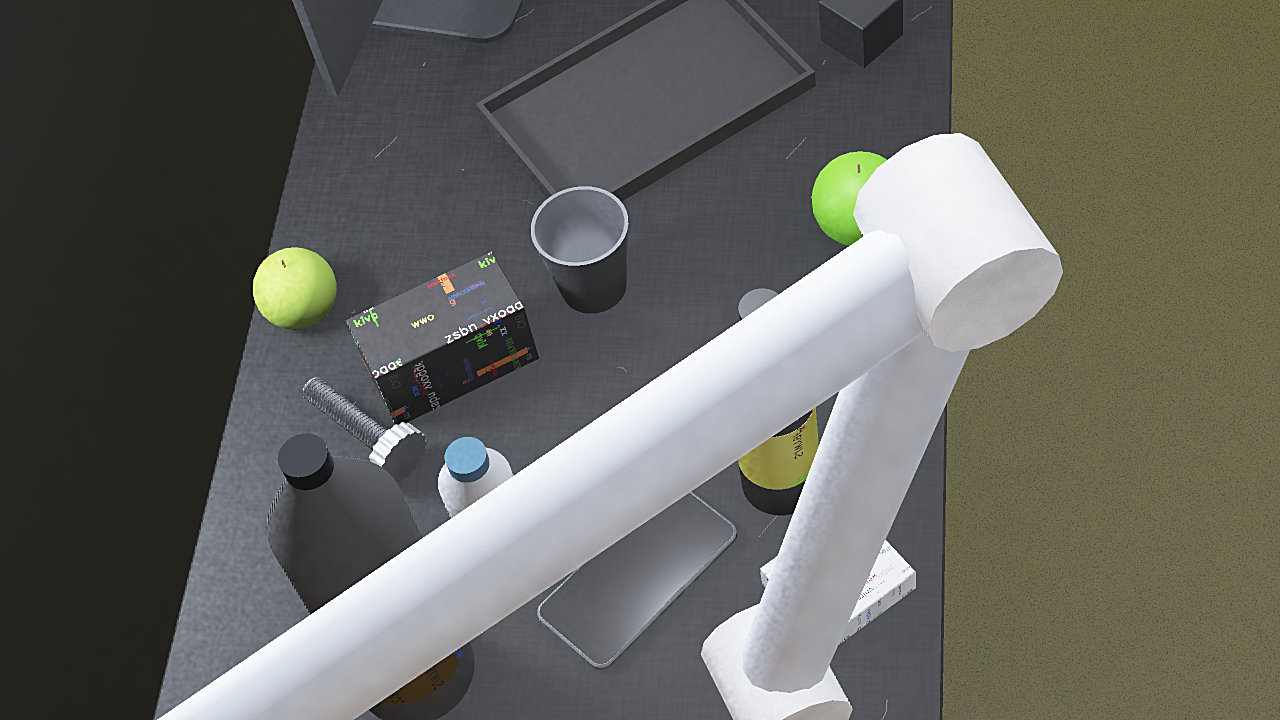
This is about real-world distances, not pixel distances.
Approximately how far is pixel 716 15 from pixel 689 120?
12.1 cm

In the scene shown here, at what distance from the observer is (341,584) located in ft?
3.902

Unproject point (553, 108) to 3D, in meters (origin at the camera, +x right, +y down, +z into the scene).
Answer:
(-0.075, -0.218, 1.673)

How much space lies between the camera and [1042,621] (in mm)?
2285

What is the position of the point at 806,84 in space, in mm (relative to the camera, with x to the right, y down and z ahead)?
(142, -235, 1646)

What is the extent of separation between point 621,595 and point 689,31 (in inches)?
21.74

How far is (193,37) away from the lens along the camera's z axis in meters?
1.980

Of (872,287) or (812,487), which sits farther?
(812,487)

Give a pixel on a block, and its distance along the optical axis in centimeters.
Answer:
(861, 27), 161.9 centimeters

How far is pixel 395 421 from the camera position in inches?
59.41

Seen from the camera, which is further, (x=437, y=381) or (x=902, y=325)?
(x=437, y=381)

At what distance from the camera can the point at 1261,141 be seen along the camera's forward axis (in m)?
2.627

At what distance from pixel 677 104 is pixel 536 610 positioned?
48.3 cm

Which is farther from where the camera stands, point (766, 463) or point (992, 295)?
point (766, 463)

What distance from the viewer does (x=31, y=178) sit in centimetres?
163.2

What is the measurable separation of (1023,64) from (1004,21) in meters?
0.086

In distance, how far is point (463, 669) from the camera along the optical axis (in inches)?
53.88

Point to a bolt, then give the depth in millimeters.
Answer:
(383,442), 1455 millimeters

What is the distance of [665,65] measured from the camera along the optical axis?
168.5 centimetres
